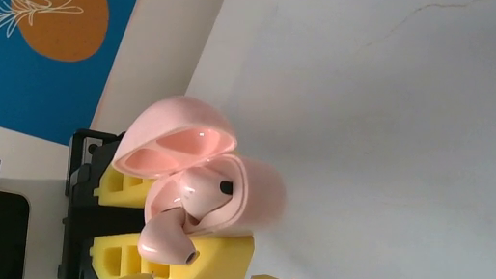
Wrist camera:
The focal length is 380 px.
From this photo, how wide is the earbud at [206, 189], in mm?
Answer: My estimate is 13 mm.
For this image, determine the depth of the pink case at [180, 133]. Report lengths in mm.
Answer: I'd estimate 108 mm.
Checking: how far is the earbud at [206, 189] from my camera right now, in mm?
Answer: Approximately 100 mm.
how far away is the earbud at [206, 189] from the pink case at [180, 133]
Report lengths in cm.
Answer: Roughly 1.9 cm.
